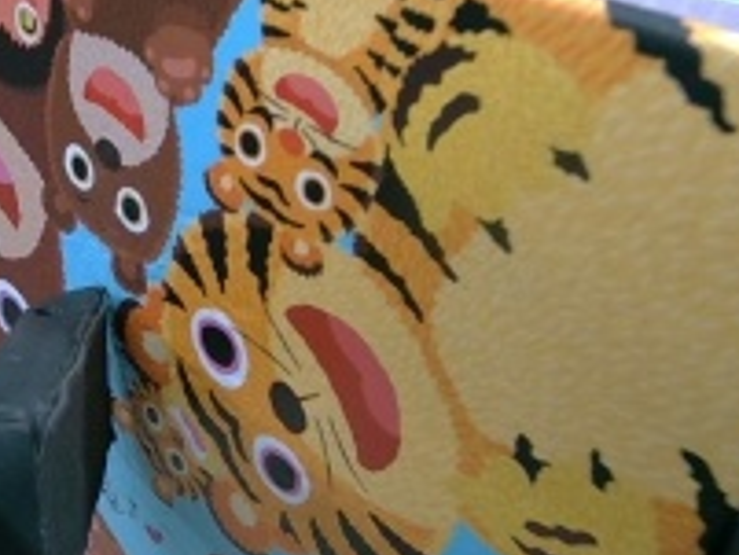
Q: State how much farther from the camera point <233, 373> is than point <494, 203>. Answer in a sentence.
A: In this image, point <233, 373> is behind point <494, 203> by roughly 0.9 inches.
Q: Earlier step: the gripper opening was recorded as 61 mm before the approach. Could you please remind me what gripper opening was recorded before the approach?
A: The recorded gripper opening was 61 mm.
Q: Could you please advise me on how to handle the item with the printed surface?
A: Grip it gently, avoiding scratches.
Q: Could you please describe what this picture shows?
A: It is a close, slightly blurry view of a surface printed with cartoon tigers and brown animals on a blue background, with a dark object at the left edge.
